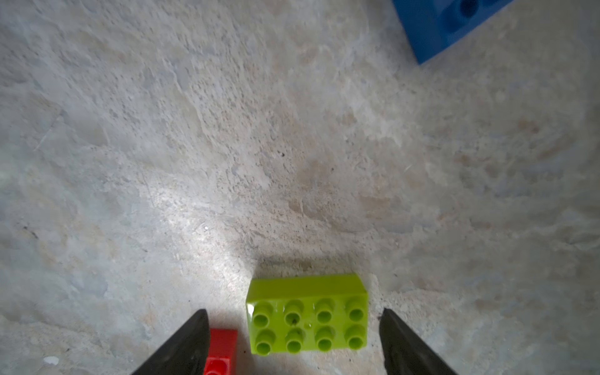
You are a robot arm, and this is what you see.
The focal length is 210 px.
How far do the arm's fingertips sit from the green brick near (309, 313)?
Estimated at 0.018 metres.
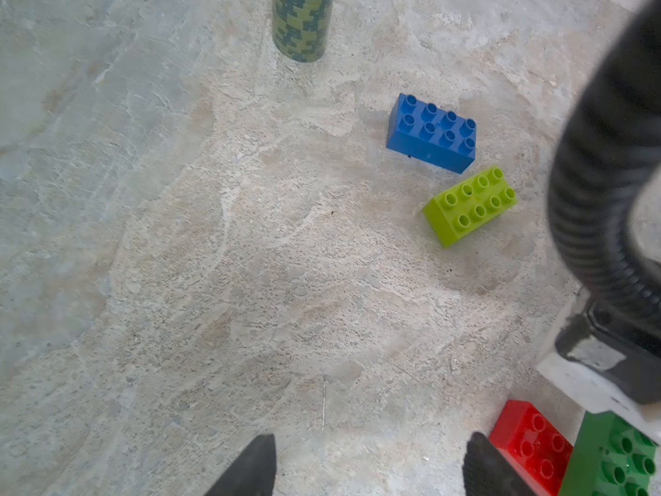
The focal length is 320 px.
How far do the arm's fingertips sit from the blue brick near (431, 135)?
Estimated at 0.185 metres.
